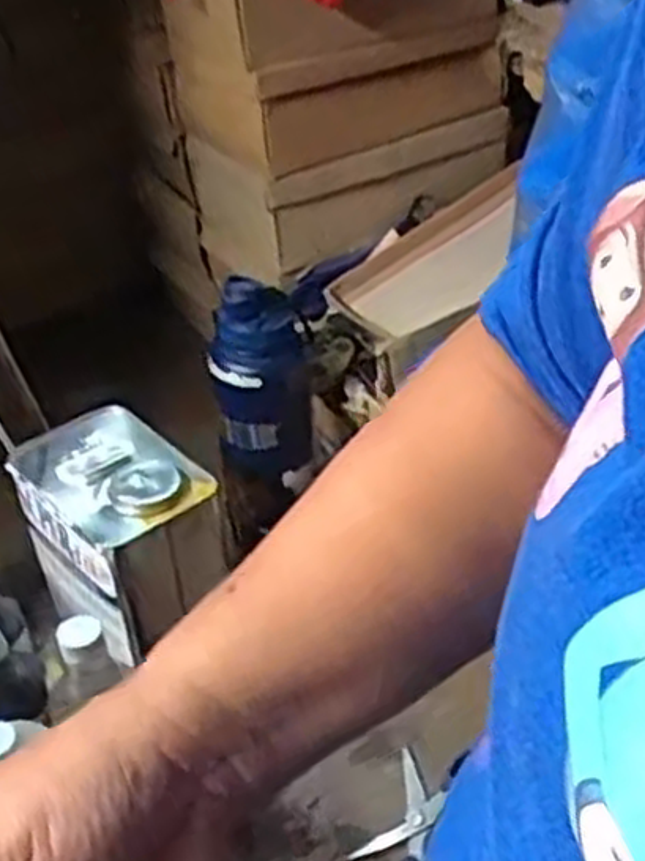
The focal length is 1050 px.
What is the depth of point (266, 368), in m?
0.948
